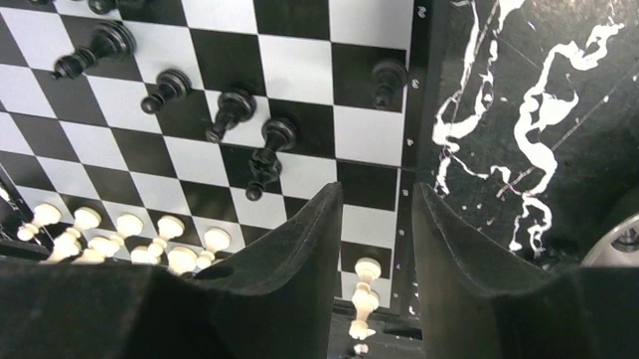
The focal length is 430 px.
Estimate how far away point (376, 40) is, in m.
0.17
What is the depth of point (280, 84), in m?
0.19
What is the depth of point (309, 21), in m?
0.17
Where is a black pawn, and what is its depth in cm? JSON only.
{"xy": [174, 83], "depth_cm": 19.6}
